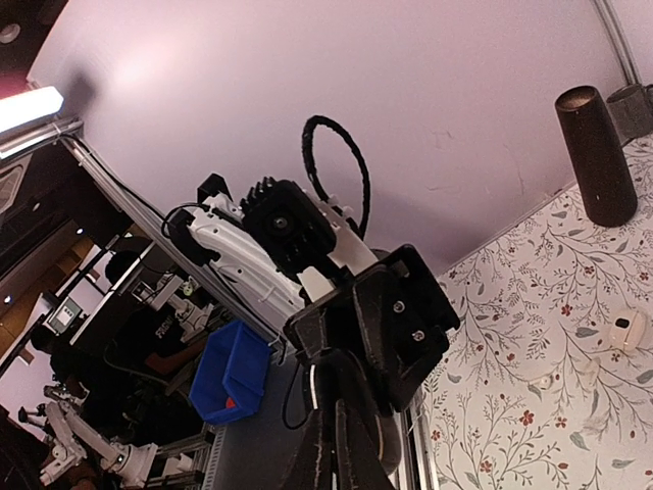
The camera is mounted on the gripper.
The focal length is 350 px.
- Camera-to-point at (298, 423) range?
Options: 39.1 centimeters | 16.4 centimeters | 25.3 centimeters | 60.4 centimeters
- 60.4 centimeters
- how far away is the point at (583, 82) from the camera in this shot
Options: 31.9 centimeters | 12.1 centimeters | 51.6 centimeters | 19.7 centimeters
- 51.6 centimeters
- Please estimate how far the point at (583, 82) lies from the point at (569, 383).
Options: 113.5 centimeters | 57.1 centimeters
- 57.1 centimeters
